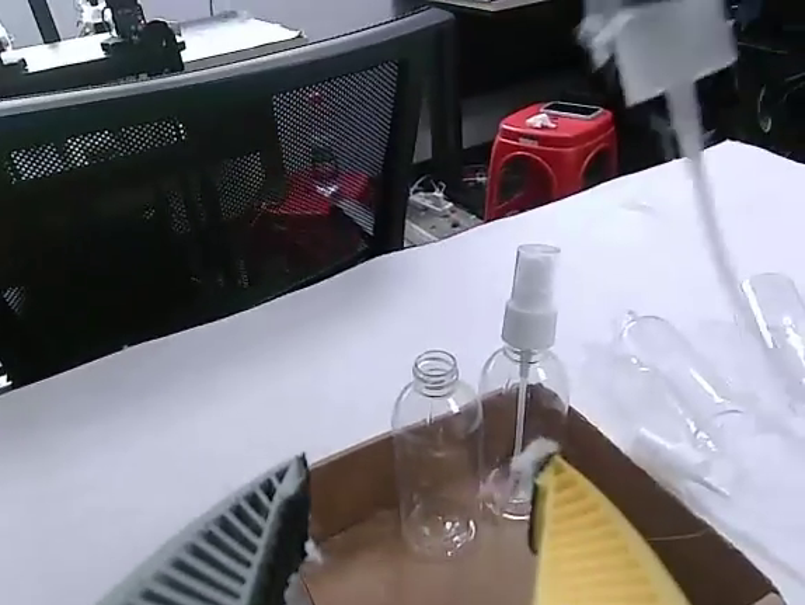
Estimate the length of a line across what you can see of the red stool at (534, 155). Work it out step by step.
Actual size ≈ 36.3 cm
Endpoints: (489, 171), (614, 129)
Size in the image = sqrt((614 - 489)^2 + (171 - 129)^2) = 132 px
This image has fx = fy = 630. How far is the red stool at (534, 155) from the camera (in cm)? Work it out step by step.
Depth = focal length * actual size / size in the image = 630 * 36.3 / 132 = 173.2 cm
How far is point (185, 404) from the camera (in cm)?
44.3
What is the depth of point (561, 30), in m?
2.271
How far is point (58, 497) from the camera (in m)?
0.391
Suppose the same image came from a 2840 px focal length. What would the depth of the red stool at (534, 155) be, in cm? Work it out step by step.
Depth = focal length * actual size / size in the image = 2840 * 36.3 / 132 = 781.0 cm
